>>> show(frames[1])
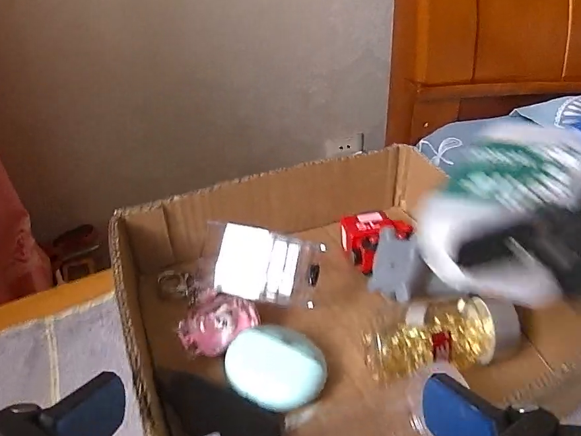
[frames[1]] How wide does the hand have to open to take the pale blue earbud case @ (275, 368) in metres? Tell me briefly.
Something like 0.060 m.
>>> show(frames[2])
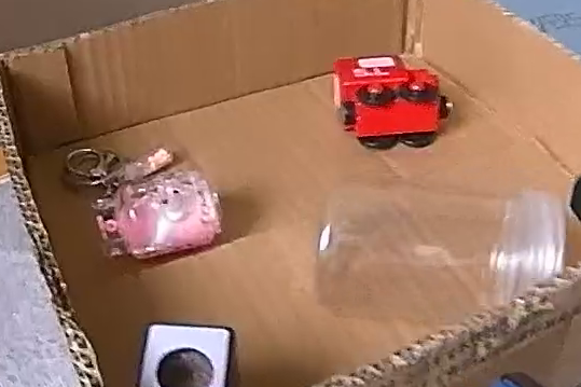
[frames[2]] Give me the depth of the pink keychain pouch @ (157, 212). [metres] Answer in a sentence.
The pink keychain pouch @ (157, 212) sits about 0.333 m away.
